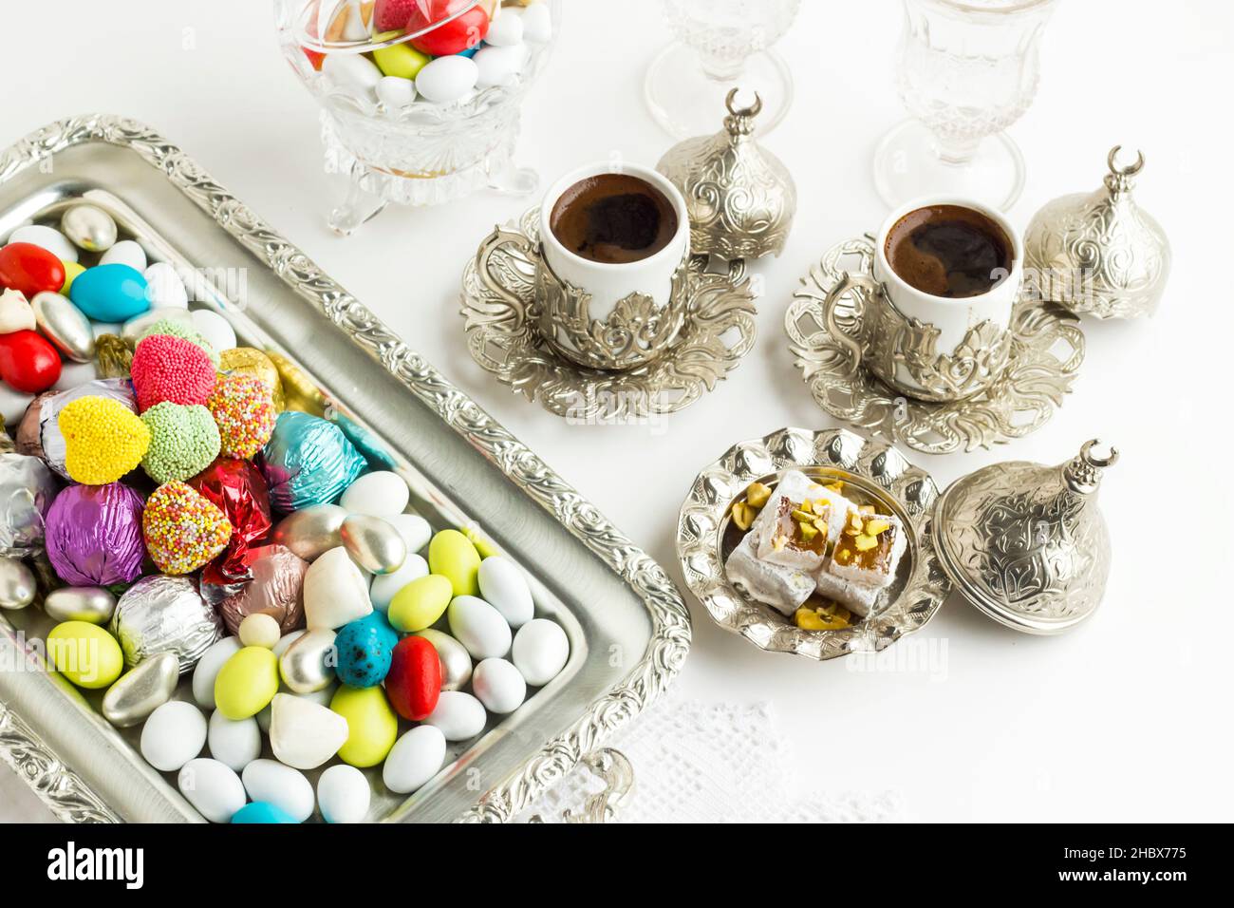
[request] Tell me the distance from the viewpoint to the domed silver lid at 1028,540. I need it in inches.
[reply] 30.9 in
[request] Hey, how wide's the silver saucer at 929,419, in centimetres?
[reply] 12.5 cm
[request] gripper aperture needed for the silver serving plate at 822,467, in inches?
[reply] 4.2 in
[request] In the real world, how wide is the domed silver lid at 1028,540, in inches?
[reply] 3.2 in
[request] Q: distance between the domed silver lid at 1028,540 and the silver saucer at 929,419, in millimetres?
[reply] 85 mm
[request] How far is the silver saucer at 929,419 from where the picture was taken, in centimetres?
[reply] 84.7 cm
